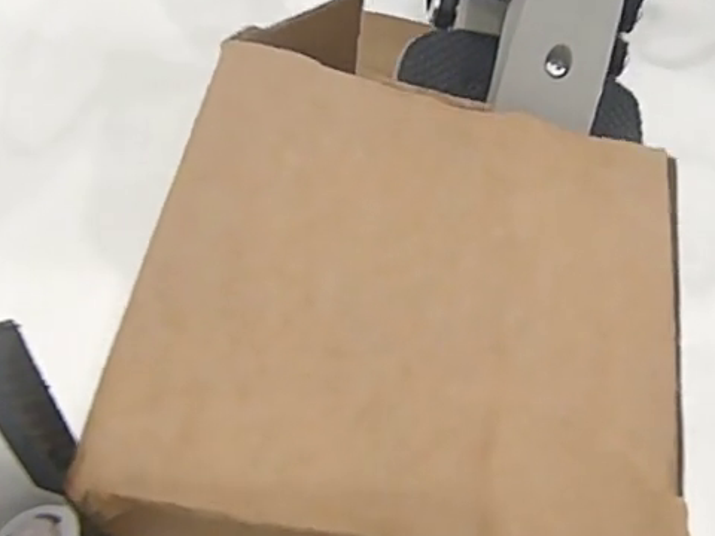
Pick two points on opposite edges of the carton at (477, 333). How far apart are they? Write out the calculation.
True size: about 7.9 cm
Endpoints: (137, 281), (677, 365)
Apparent size = sqrt((677 - 137)^2 + (365 - 281)^2) = 546 px
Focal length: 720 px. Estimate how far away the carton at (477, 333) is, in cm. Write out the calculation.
Depth = focal length * true size / apparent size = 720 * 7.9 / 546 = 10.4 cm
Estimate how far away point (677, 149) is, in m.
0.25
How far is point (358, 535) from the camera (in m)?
0.09
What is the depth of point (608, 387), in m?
0.10
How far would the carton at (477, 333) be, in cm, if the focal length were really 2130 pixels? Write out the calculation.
Depth = focal length * true size / apparent size = 2130 * 7.9 / 546 = 30.8 cm
